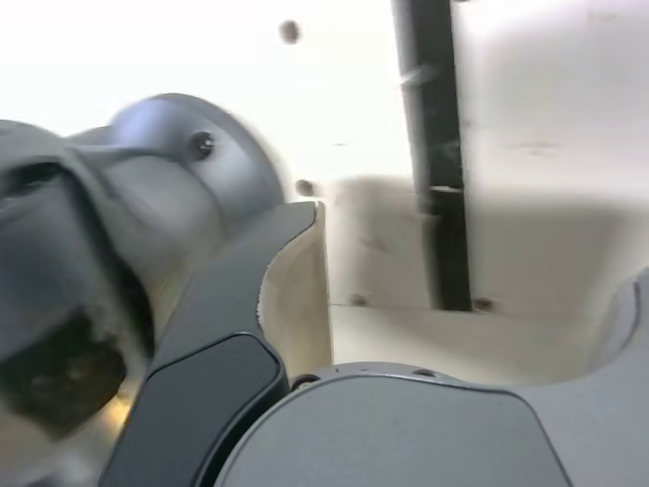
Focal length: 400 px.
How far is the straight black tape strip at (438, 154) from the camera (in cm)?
15.8
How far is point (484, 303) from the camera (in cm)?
19.3
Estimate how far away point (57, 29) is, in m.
0.187
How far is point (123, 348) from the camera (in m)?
0.141
